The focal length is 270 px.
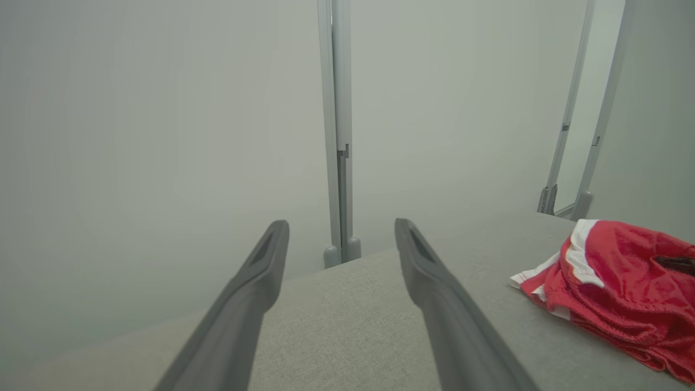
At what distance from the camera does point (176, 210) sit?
0.510 meters

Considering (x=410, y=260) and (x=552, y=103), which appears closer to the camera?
(x=410, y=260)

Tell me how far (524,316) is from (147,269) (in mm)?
632

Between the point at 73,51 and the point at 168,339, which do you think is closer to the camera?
the point at 168,339

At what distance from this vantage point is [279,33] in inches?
19.72

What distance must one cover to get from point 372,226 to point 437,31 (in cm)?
53.8

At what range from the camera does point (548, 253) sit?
41.1 cm

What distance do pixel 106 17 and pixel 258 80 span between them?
0.238 m

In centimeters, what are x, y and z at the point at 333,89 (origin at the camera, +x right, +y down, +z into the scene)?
(-3.1, -26.4, 59.2)

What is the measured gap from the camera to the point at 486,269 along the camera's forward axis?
0.380 metres

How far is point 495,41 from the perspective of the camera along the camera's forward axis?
0.766 meters

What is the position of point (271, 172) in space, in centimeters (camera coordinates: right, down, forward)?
(-16.5, -7.7, 58.0)

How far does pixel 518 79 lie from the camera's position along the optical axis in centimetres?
86.3

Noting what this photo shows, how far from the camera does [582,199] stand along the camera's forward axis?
103.2cm

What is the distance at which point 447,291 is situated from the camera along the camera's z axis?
0.071 meters

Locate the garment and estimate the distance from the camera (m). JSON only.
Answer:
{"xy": [618, 294], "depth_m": 0.255}

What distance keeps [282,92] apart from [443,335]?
565 mm
